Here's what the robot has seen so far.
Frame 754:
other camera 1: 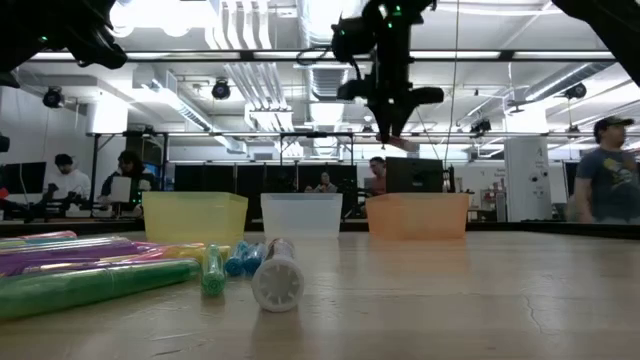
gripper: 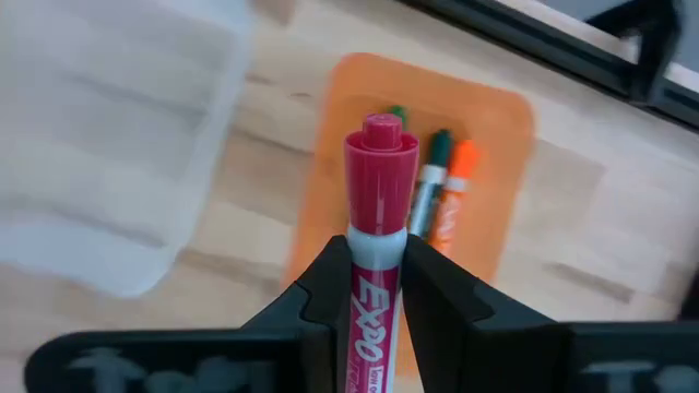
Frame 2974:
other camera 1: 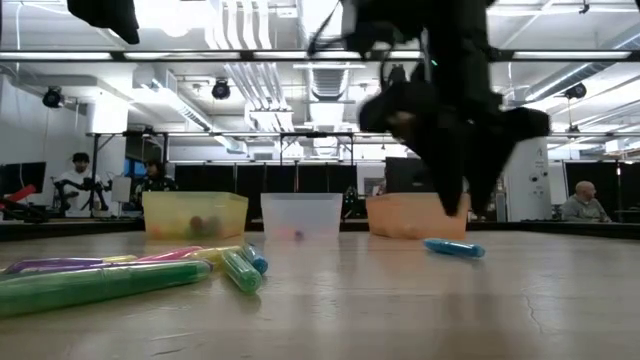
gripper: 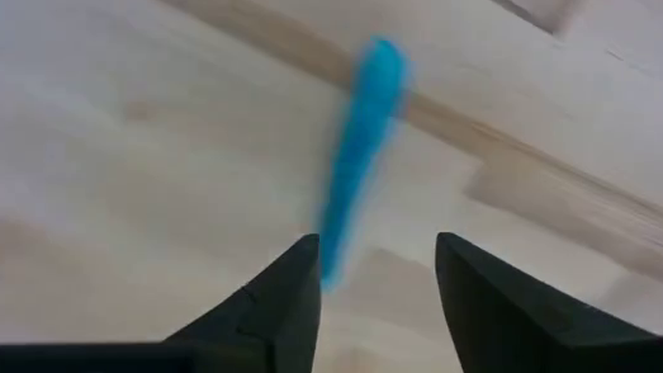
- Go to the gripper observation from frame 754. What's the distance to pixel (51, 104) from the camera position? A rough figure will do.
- That's 25 centimeters.
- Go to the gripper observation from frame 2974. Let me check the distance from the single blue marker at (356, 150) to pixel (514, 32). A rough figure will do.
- About 6 centimeters apart.
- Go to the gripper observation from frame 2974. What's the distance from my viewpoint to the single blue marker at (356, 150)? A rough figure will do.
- It's about 14 centimeters away.
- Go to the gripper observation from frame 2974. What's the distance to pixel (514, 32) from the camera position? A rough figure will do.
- I'd estimate 13 centimeters.
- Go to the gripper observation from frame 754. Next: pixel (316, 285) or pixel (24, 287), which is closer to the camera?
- Pixel (316, 285), I think.
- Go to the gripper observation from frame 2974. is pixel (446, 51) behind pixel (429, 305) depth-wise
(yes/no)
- No.
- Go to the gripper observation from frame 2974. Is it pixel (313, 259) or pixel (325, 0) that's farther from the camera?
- Pixel (325, 0), by depth.
